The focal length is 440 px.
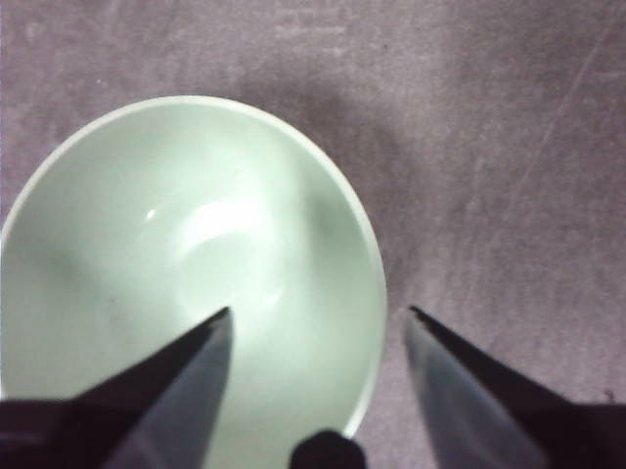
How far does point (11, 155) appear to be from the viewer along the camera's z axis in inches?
8.75

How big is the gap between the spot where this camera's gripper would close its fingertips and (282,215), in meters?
0.06

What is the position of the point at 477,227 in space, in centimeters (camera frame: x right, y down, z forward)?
(6.4, -0.2, 18.0)

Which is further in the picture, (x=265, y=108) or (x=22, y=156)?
(x=22, y=156)

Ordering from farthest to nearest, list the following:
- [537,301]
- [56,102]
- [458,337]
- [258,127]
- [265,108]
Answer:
1. [56,102]
2. [265,108]
3. [537,301]
4. [258,127]
5. [458,337]

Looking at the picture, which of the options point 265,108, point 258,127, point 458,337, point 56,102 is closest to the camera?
point 458,337

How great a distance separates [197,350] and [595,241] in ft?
0.50

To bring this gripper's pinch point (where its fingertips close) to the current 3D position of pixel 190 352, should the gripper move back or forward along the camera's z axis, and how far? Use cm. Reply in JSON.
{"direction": "back", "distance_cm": 3.5}

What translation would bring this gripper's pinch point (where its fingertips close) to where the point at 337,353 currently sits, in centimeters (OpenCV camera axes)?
(0.6, 1.7, 2.5)

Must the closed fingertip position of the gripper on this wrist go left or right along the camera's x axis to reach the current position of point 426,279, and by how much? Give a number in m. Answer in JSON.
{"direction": "right", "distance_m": 0.044}

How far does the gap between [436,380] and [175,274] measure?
5.26 inches

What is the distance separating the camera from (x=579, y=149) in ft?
0.57

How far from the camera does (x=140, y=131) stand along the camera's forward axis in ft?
0.52

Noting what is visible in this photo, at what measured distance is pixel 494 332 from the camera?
17.5 centimetres

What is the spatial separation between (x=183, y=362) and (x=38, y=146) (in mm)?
182

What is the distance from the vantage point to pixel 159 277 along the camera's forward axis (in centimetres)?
20.1

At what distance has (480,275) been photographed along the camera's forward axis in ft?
0.58

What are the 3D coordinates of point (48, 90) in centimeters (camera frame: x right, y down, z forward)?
(-13.6, -7.2, 22.1)

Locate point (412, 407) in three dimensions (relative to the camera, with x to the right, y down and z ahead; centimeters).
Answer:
(3.7, 7.1, 17.9)

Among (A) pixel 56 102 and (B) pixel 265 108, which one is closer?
(B) pixel 265 108

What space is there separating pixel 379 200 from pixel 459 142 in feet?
0.13

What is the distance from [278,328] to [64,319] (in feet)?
0.27

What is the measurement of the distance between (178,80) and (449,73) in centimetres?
12.3

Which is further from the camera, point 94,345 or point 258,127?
point 94,345

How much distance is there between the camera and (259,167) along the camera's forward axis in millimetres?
174

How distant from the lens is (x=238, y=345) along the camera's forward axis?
0.624 feet

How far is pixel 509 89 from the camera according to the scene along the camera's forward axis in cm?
18.1
